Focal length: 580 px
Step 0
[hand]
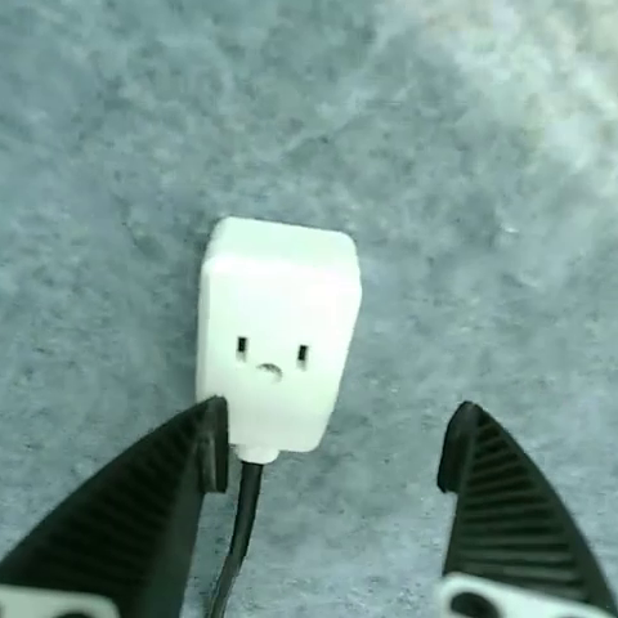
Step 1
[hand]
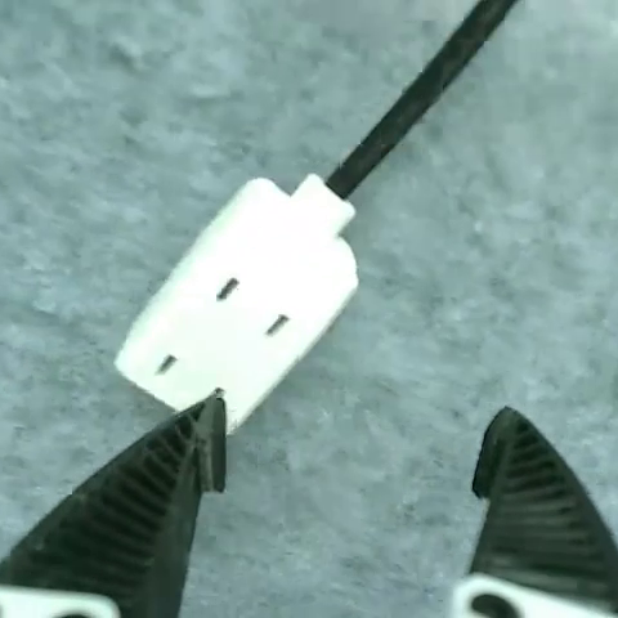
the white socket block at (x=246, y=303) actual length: 5.6 centimeters.
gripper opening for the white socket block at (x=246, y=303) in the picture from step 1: 3.2 centimeters.
